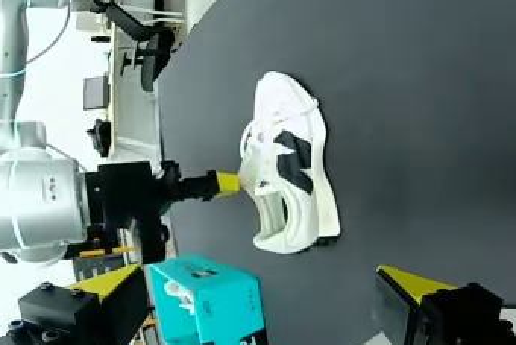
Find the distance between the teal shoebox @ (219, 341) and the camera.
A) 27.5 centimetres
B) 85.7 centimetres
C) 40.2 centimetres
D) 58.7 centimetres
D
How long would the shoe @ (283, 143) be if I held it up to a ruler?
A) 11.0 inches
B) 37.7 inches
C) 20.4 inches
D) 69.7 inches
A
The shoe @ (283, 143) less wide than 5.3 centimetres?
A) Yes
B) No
B
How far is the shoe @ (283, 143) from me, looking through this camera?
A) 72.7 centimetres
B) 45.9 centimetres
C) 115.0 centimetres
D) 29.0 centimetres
B
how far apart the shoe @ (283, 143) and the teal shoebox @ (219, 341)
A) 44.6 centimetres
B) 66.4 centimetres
A
